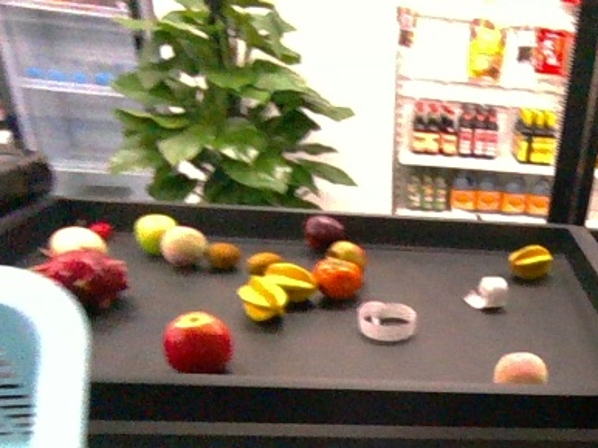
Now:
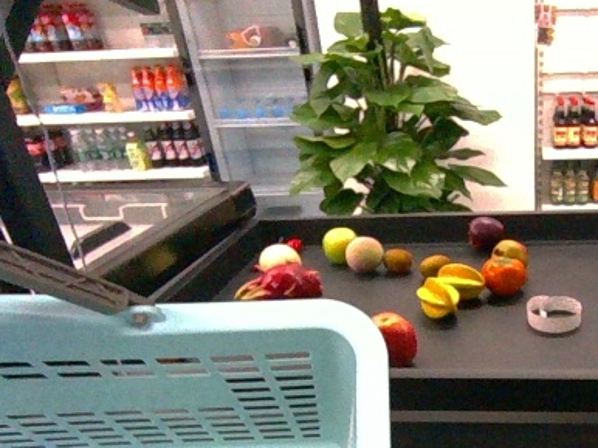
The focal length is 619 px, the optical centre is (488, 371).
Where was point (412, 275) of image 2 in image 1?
[238, 272]
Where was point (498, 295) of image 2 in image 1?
[330, 298]
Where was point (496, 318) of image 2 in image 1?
[327, 323]
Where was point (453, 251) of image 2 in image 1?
[287, 250]
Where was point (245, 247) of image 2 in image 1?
[37, 228]
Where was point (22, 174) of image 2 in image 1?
out of view
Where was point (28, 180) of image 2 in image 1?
out of view
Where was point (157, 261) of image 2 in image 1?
out of view
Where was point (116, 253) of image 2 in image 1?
out of view
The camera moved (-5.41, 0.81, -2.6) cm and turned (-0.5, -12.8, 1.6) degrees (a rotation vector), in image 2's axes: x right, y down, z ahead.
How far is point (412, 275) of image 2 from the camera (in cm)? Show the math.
In image 1: (238, 272)
Lens distortion: small
Corrected for the turn = (238, 272) rotated by (0.5, 12.8, -1.6) degrees = (385, 277)
Parallax in x = 385 - 412 = -27 px
Pixels from centre = 385 - 488 = -103 px
Depth = (focal length * move right - pixels from centre * move ahead) / parallax = (619 * (-5.41) - (-103) * (-2.6)) / (-27) = (-3348.79 - 267.8) / (-27) = -3616.59 / (-27) = 133.9 cm
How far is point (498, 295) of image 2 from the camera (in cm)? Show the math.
In image 1: (330, 298)
Lens distortion: small
Corrected for the turn = (330, 298) rotated by (0.5, 12.8, -1.6) degrees = (470, 297)
Parallax in x = 470 - 498 = -28 px
Pixels from centre = 470 - 488 = -18 px
Depth = (focal length * move right - pixels from centre * move ahead) / parallax = (619 * (-5.41) - (-18) * (-2.6)) / (-28) = (-3348.79 - 46.8) / (-28) = -3395.59 / (-28) = 121.3 cm
